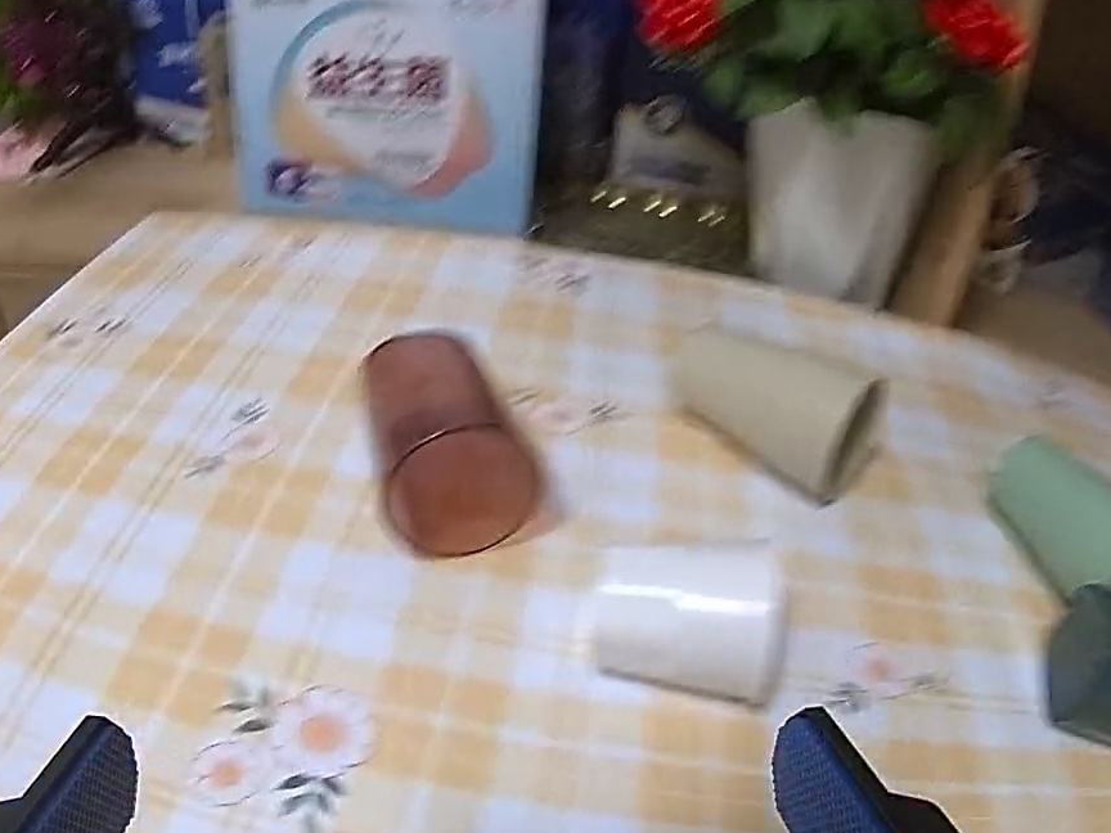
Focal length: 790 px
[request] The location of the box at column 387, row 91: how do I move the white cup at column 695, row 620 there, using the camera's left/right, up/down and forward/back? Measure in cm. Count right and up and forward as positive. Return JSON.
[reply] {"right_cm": -14.0, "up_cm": 38.7, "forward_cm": 34.9}
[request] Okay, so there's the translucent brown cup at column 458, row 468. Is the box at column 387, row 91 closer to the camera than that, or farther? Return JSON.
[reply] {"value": "farther"}
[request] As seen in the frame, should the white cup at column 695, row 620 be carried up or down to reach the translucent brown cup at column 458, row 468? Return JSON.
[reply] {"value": "up"}
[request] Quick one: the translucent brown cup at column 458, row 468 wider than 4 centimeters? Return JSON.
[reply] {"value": true}
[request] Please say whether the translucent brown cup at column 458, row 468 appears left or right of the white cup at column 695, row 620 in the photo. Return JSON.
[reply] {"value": "left"}
